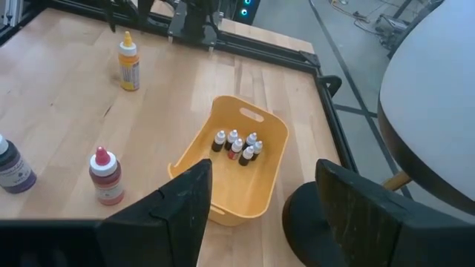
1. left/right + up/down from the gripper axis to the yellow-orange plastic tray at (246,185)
0.005 metres to the right / 0.179 metres down
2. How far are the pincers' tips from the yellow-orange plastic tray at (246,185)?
0.320 metres
